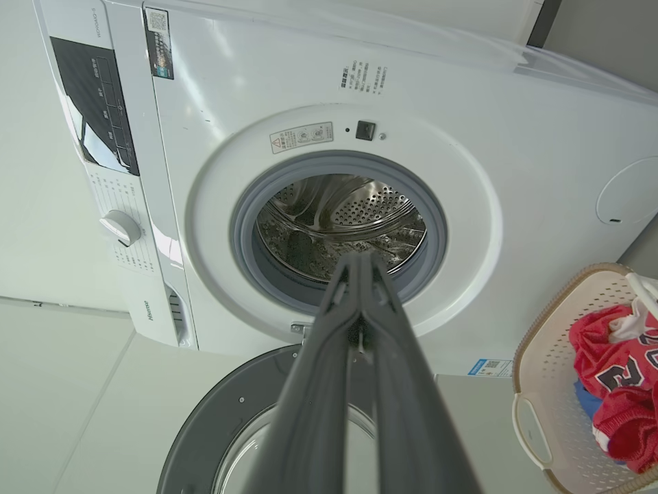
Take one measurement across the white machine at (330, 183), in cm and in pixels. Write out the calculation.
Actual span ≈ 82.2 cm
Edges: (81, 162), (655, 212)
Apparent span = √((655 − 81)² + (212 − 162)²) = 576 px
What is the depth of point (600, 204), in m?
0.479
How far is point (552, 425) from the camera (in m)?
0.539
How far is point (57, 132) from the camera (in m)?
1.028
